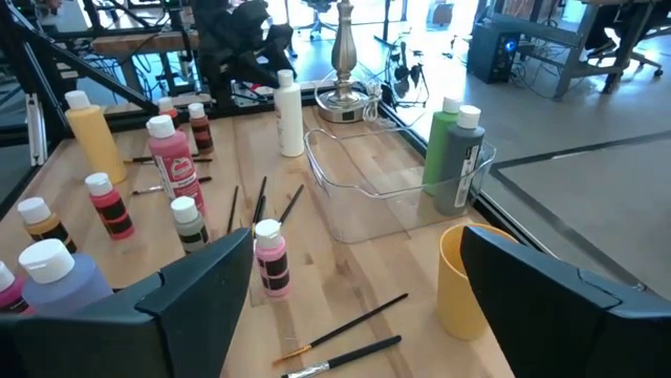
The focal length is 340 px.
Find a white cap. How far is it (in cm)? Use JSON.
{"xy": [45, 258], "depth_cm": 24.7}
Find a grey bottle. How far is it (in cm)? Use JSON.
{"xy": [467, 132], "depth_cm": 45.0}
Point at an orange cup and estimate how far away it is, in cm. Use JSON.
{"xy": [459, 314], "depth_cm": 34.0}
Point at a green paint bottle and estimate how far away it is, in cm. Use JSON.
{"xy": [446, 117], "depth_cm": 48.9}
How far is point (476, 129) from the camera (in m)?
0.46
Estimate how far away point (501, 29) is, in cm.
319.2
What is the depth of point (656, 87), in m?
3.23
